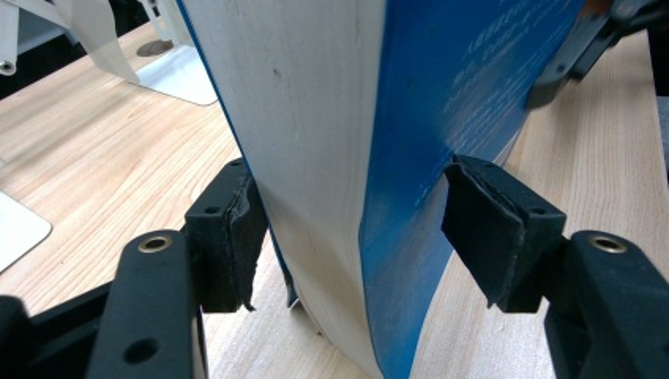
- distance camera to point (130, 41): 45.3 centimeters.
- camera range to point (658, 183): 21.0 centimeters.
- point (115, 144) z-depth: 29.8 centimeters.
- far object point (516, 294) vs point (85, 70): Point (85, 70).
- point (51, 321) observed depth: 6.0 centimeters.
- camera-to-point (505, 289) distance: 7.8 centimeters.
